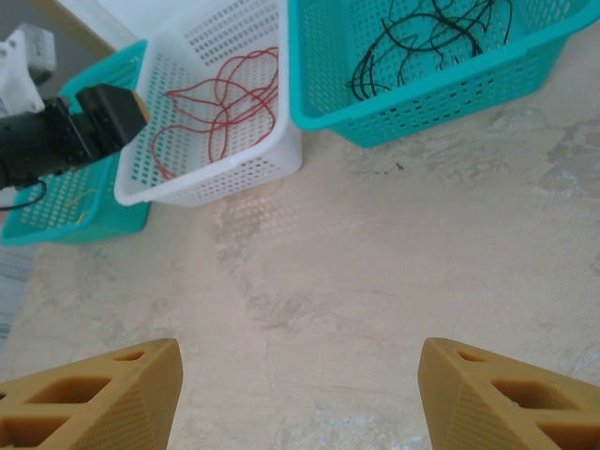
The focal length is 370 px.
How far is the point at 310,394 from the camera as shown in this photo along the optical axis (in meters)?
0.36

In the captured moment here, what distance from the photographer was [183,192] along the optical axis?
468 mm

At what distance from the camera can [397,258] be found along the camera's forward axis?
1.206 ft

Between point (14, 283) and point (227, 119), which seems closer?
point (227, 119)

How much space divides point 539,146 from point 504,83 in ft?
0.22

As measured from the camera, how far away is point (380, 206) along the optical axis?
39.8 centimetres

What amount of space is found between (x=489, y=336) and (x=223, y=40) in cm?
58.4

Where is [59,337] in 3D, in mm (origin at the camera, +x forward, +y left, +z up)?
(600, 390, -189)

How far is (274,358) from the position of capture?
393 mm

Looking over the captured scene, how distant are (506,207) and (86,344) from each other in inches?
23.33

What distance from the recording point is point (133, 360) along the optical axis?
0.08 meters

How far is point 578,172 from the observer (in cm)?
31.5

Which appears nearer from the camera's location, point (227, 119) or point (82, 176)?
point (227, 119)

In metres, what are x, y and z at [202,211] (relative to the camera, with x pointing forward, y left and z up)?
(0.539, 0.138, 0.017)

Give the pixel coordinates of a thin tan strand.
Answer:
(88, 192)

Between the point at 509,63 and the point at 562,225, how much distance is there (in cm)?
14.1

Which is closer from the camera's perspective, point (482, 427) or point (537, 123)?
point (482, 427)

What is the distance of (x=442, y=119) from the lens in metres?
0.38
